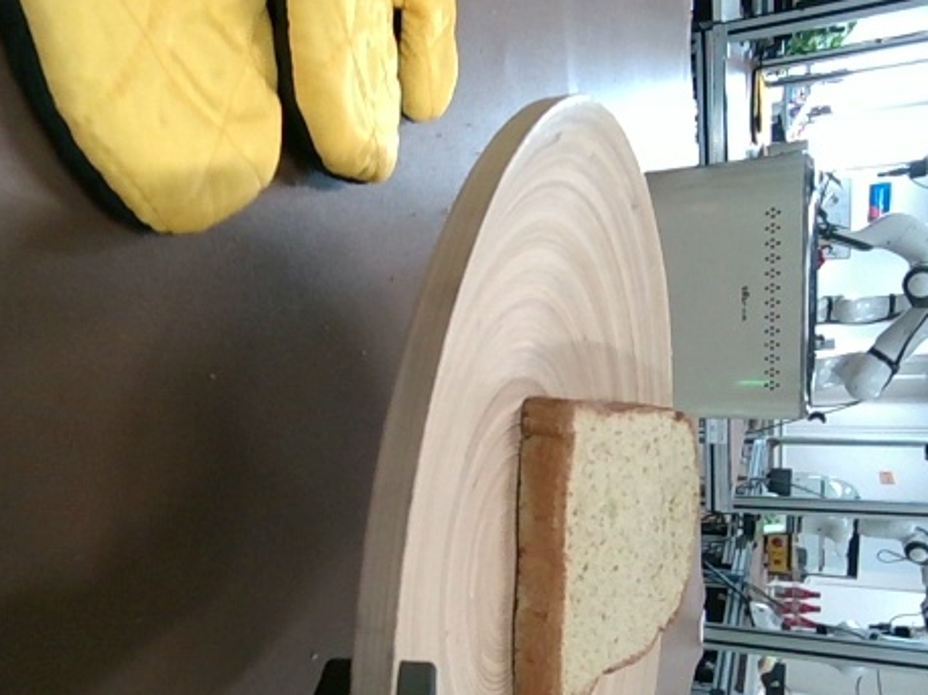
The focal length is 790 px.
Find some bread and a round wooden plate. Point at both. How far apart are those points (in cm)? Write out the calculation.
Bread: pixel (606, 471), depth ≈ 28.1 cm
Round wooden plate: pixel (544, 300), depth ≈ 25.9 cm
Difference in the image plane ≈ 6.2 cm
Depth difference = 28.1 − 25.9 = 2.2 cm
Distance = √(difference in the image plane² + depth difference²) = √(6.2² + 2.2²) = 6.6 cm
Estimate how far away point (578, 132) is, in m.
0.24
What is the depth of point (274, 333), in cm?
28.0
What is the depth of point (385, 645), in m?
0.13
